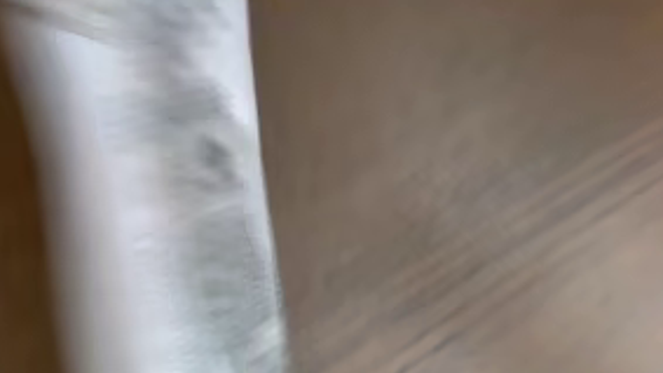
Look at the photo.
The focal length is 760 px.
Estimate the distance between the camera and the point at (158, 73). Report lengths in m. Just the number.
0.198
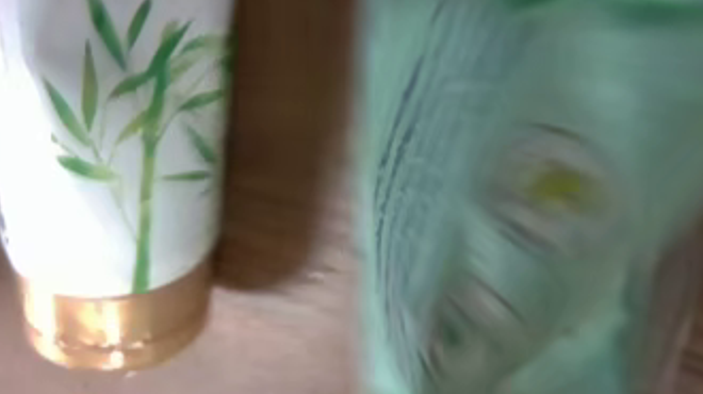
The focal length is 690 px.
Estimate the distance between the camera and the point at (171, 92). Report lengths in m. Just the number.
0.147
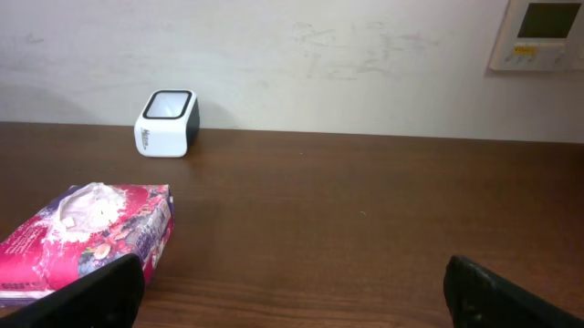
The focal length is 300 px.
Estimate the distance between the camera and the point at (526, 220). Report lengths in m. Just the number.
0.390
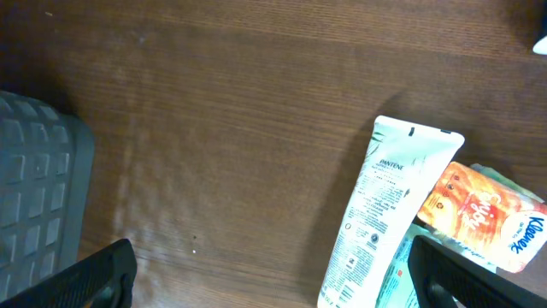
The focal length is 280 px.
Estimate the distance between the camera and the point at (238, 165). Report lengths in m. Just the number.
0.297
